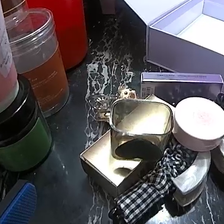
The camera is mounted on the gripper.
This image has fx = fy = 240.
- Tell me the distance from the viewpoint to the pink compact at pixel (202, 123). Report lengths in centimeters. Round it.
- About 18 cm.
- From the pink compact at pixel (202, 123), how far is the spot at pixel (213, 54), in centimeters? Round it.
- About 12 cm.
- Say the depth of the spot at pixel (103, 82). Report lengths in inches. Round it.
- About 13 in.
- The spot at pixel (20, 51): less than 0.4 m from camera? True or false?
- True.
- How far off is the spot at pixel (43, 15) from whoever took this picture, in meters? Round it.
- About 0.24 m.
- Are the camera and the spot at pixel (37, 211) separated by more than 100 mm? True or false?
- True.
